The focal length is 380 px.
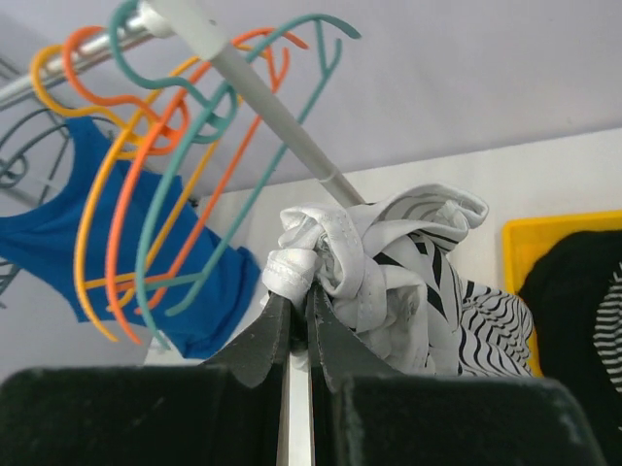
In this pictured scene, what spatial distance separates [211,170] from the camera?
3.251ft

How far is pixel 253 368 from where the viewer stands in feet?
0.228

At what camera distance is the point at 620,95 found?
1.900 ft

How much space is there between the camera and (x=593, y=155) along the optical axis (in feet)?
2.029

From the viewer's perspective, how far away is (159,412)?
32mm

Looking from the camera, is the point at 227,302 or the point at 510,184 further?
the point at 227,302

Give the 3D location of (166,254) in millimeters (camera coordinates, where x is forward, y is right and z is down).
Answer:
(723, -275, 36)

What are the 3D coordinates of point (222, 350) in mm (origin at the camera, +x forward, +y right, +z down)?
(82, -19, 25)

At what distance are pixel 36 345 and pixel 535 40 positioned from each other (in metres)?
1.036

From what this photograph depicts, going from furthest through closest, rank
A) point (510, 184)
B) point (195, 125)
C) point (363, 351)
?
point (510, 184) > point (195, 125) > point (363, 351)

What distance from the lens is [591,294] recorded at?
48.6 cm

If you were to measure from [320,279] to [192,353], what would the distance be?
0.763m

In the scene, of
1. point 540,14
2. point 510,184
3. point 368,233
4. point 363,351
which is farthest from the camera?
point 510,184

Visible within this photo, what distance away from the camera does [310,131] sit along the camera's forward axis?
0.785 metres

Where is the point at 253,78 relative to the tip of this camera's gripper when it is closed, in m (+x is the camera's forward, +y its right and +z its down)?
(0.122, -0.038, -0.133)

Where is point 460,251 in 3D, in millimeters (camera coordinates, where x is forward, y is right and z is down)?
(650, 255, 27)

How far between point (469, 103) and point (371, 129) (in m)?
0.183

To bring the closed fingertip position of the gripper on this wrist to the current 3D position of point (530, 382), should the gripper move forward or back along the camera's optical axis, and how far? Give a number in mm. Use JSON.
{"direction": "back", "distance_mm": 115}

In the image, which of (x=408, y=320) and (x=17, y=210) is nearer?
(x=408, y=320)

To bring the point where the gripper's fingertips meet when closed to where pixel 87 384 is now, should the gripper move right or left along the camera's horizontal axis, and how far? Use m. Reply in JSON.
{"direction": "left", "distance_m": 0.016}

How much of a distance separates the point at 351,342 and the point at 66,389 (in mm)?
64

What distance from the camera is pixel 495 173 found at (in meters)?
0.687

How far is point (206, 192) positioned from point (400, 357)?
101.0cm

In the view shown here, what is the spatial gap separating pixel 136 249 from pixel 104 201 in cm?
10.3

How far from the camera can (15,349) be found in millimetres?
736

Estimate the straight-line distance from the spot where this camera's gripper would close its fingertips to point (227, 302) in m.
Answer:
0.707

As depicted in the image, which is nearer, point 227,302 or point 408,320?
point 408,320
